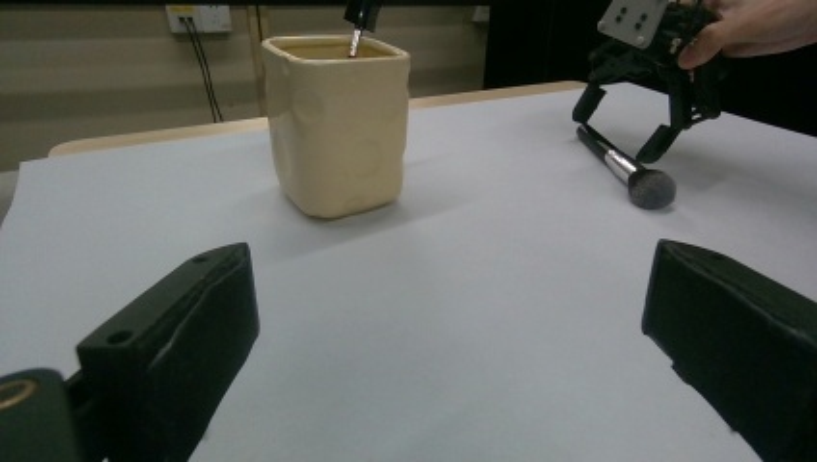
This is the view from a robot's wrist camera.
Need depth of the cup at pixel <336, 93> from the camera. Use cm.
Approximately 24.5 centimeters.
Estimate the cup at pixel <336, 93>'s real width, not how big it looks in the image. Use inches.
About 3.8 inches, judging by the image.
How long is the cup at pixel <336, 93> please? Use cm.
Probably 13.4 centimeters.
